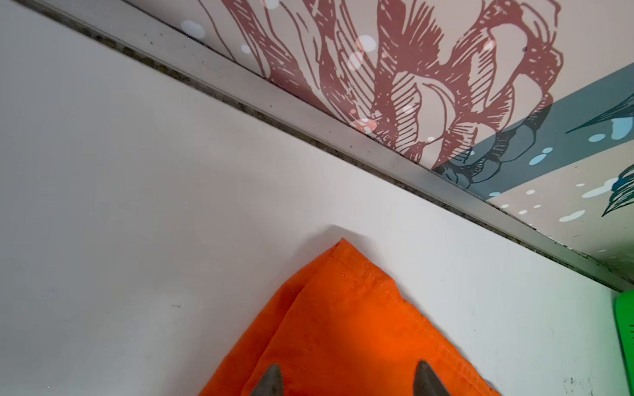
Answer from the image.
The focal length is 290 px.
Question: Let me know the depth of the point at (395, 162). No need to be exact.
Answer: 0.24m.

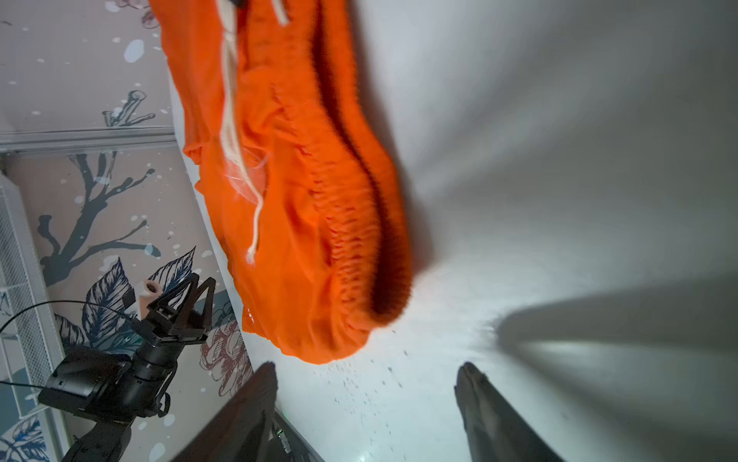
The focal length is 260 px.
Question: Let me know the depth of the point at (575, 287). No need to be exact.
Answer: 0.07m.

